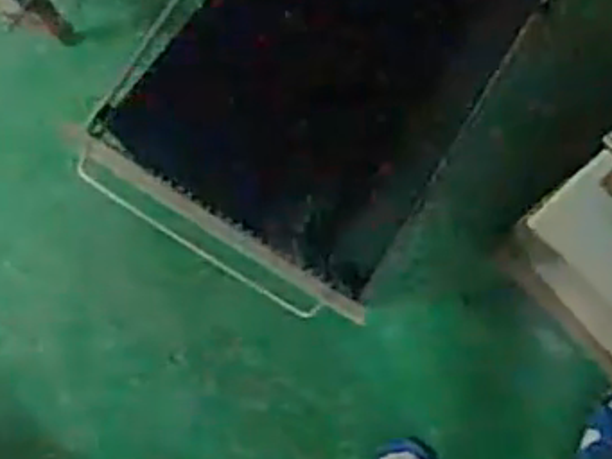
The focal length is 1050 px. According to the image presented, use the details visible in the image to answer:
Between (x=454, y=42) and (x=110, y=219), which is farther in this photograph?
(x=110, y=219)

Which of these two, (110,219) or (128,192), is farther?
(110,219)

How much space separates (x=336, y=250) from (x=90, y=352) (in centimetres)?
37.9

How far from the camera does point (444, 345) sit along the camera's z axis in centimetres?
144.1

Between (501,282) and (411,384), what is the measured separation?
18.6cm

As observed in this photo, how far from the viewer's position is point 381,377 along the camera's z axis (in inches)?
57.06

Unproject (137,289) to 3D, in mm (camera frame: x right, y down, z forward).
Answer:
(-242, 86, 1517)

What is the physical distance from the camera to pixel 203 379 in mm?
1463

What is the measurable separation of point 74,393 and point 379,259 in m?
0.460

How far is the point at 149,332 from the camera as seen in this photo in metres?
1.483

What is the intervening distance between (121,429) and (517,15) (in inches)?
30.20

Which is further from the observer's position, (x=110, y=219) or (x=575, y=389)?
(x=110, y=219)

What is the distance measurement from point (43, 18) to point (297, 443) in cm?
69.0

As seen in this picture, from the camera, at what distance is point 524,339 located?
4.686 ft

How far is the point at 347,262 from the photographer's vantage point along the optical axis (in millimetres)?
1424

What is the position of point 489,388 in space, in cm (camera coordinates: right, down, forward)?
(25.0, 21.6, 143.8)

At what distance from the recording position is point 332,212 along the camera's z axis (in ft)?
4.656

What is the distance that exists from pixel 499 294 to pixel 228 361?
0.384 metres

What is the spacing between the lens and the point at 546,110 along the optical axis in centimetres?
142.0

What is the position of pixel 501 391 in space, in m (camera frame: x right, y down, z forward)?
(0.267, 0.220, 1.436)

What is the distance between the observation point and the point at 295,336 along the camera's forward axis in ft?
4.801
